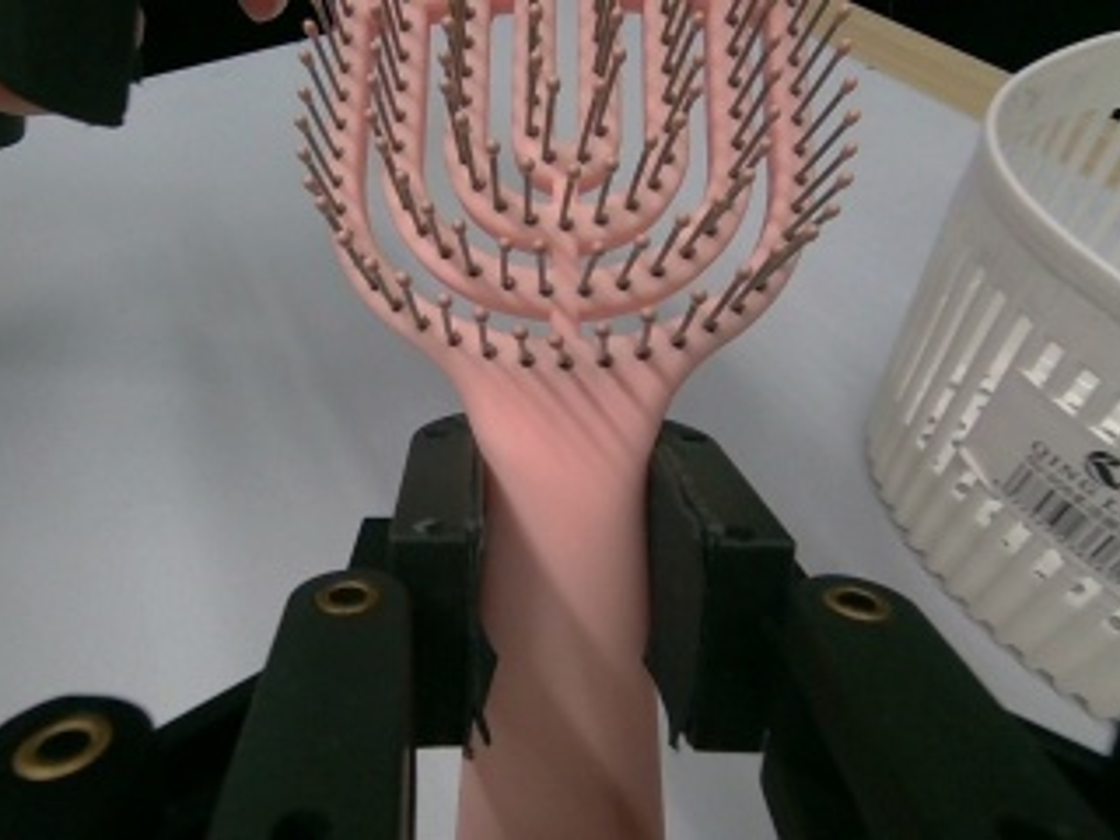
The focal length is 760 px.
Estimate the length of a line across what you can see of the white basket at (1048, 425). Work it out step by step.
Physical span ≈ 14.6 cm
Opposite edges: (1046, 61), (1046, 673)
Span in the image = 673 - 61 = 612 px
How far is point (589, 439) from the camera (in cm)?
8.1
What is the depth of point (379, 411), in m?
0.254
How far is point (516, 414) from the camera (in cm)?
8.1
